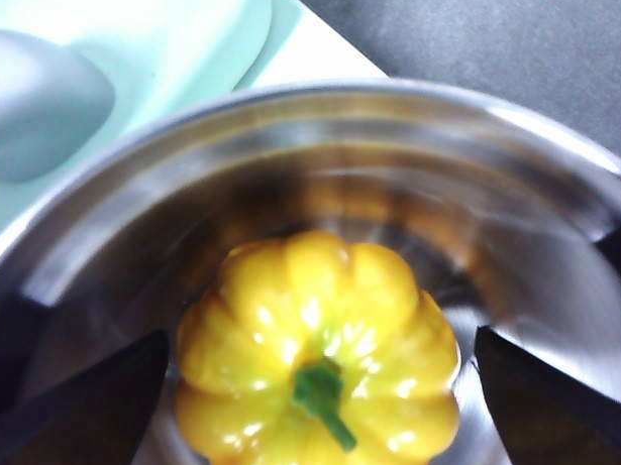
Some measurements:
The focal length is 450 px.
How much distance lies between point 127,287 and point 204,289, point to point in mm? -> 24 millimeters
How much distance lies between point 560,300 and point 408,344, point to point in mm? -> 40 millimeters
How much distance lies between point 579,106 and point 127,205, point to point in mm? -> 210 millimeters
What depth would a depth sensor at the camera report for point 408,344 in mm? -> 111 millimeters
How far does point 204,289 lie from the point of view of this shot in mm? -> 129 millimeters
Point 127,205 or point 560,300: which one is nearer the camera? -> point 127,205
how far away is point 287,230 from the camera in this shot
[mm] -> 130 millimeters
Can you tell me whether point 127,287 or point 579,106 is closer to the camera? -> point 127,287
